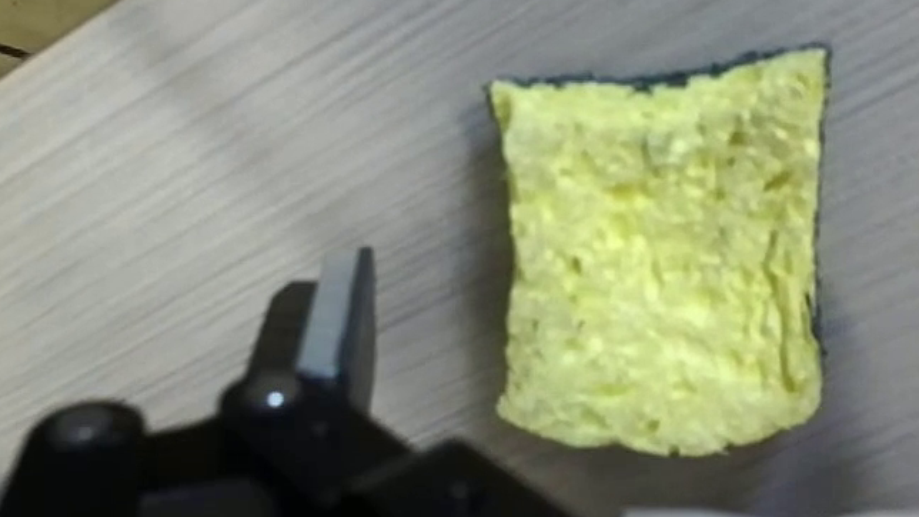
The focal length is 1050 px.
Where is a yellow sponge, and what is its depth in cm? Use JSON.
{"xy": [662, 226], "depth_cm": 16.2}
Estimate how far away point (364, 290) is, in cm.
14.2
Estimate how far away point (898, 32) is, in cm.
16.9
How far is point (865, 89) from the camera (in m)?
0.17
